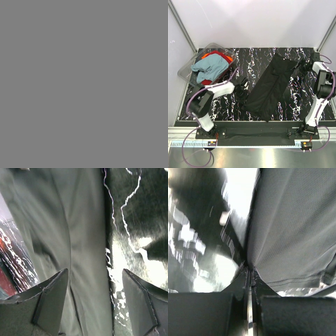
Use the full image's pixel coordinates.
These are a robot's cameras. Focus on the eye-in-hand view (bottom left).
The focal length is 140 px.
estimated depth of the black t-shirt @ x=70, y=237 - 8.0 inches
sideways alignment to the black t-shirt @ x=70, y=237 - Left 1.4 inches
